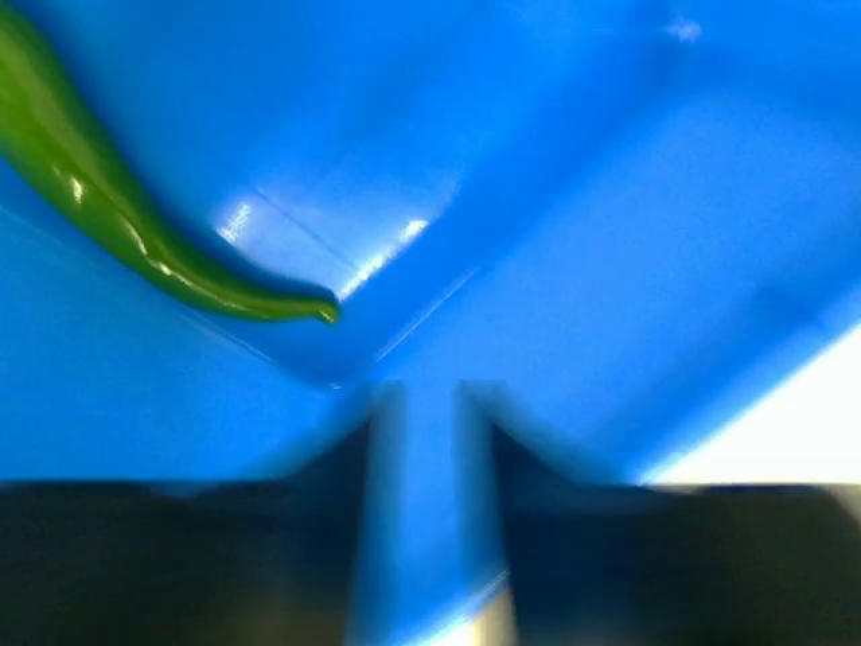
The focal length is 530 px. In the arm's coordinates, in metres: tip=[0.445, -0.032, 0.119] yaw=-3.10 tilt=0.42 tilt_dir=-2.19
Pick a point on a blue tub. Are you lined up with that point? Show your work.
Blue tub: pixel (575, 209)
Where the gripper would land: (367, 243)
Gap right in the image ≈ 0.093 m
Gap up in the image ≈ 0.010 m
Image right, in the arm's axes = (cos(yaw), sin(yaw)) = (cos(-3.10), sin(-3.10)) = (-0.999, -0.042)
Image up, in the arm's axes = (-sin(yaw), cos(yaw)) = (0.042, -0.999)
Move = gap right × image right + gap up × image up = 0.093 × (-0.999, -0.042) + 0.010 × (0.042, -0.999) = (-0.092, -0.014) m
Target = tip + move = (0.445, -0.032) + (-0.092, -0.014) = (0.353, -0.046) m
Distance to move = √((-0.092)² + (-0.014)²) = 0.093 m
Lined up (within 0.02 m)? 0.093 ≥ 0.02, so no
